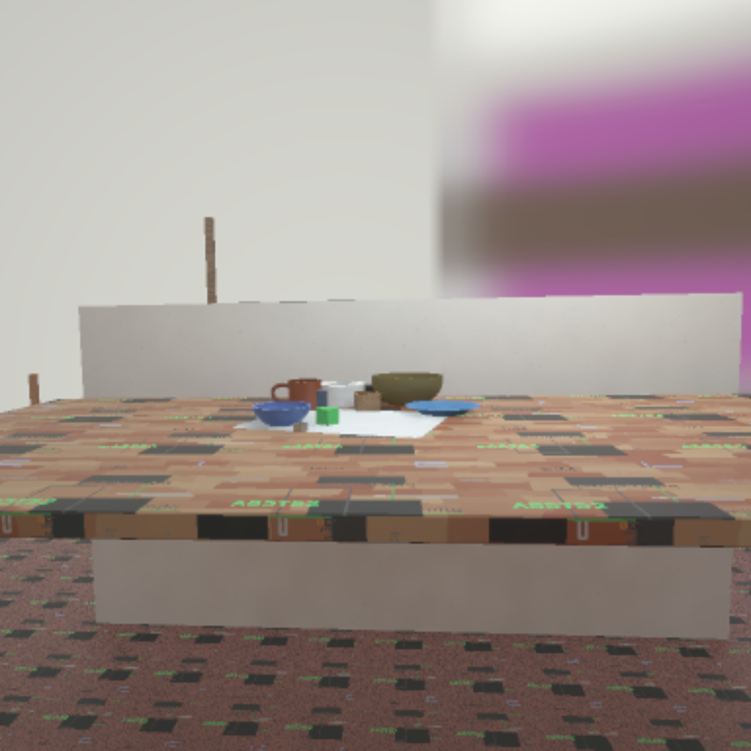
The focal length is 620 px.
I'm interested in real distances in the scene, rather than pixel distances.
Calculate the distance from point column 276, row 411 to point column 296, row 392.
around 8.6 inches
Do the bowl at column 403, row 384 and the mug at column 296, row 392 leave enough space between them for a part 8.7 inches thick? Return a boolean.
false
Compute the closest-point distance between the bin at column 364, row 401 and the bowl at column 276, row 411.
around 5.7 inches
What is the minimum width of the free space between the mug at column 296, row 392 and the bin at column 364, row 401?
around 2.7 inches
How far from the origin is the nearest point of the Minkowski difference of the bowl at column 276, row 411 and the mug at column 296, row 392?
around 4.2 inches
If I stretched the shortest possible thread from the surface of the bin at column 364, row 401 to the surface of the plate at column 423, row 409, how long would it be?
around 2.2 inches
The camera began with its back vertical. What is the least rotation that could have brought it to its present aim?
around 5°
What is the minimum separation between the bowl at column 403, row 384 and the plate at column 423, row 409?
around 0.8 inches
